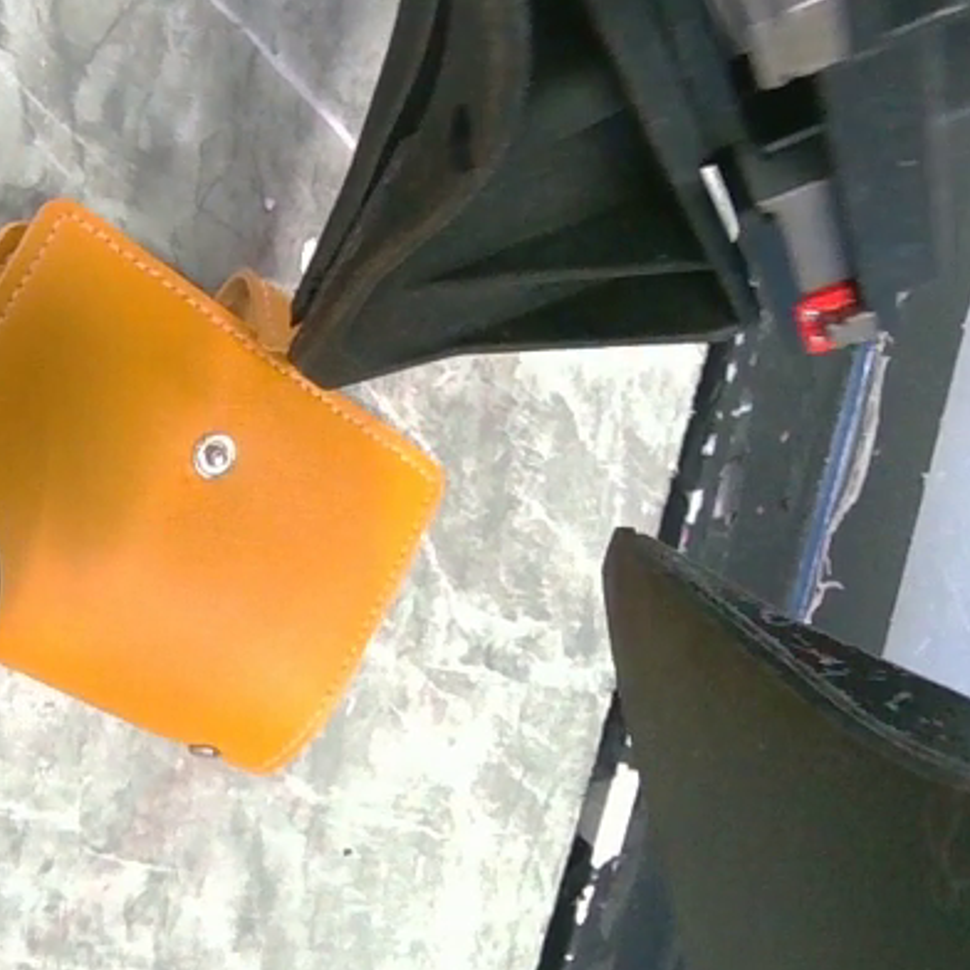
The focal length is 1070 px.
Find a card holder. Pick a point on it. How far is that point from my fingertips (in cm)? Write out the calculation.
Where the fingertips would meet: at (294, 553), depth ≈ 14.9 cm
Card holder: at (199, 496), depth ≈ 20.1 cm
Forward = object depth − fingertip depth = 20.1 − 14.9 = 5.2 cm
Right of the fingertips ≈ -2.0 cm
Down from the fingertips ≈ -0.5 cm
Total distance = √(forward² + right² + down²) = √(5.2² + (-2.0)² + (-0.5)²) = 5.6 cm
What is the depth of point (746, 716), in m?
0.098
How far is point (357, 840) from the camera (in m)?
0.259
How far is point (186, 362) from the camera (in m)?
0.196
